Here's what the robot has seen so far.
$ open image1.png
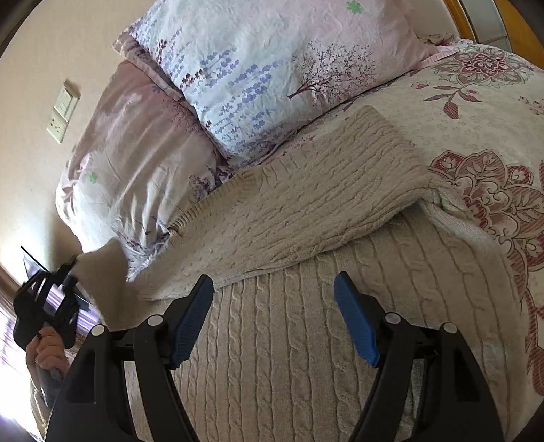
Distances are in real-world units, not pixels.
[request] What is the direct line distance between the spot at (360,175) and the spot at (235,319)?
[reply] 0.152 meters
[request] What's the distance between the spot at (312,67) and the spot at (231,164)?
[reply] 0.205 meters
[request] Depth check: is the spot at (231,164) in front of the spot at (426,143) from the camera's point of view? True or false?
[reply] false
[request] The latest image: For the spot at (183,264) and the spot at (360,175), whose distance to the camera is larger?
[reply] the spot at (183,264)
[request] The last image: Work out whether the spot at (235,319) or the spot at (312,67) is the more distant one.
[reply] the spot at (312,67)
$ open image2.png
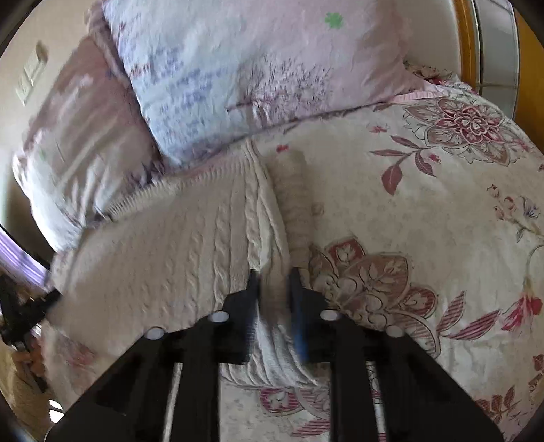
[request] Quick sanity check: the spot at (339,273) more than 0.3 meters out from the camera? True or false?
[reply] false
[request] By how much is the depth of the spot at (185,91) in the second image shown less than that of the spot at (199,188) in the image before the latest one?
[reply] 0.110 meters
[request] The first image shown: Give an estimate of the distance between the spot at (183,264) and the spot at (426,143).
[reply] 0.319 meters
